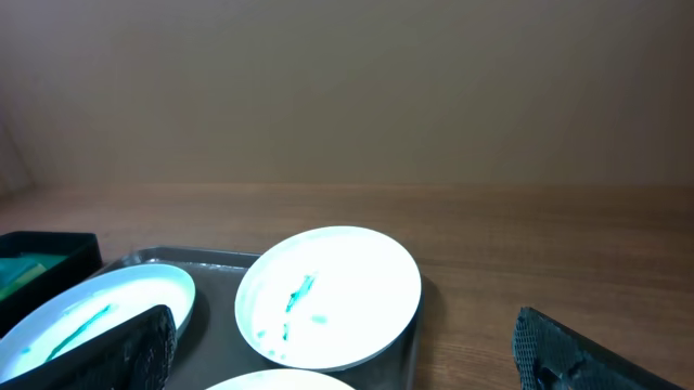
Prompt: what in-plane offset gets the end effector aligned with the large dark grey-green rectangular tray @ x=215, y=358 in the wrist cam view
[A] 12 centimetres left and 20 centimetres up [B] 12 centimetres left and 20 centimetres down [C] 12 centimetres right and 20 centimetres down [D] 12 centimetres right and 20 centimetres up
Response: B

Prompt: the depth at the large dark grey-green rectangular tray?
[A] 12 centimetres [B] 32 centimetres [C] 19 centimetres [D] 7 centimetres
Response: B

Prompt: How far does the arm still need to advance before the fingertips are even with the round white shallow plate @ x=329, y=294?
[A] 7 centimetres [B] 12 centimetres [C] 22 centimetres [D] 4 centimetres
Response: C

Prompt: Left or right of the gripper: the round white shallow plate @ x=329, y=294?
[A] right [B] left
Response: B

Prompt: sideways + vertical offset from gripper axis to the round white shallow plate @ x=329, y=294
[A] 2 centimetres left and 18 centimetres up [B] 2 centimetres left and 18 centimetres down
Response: B

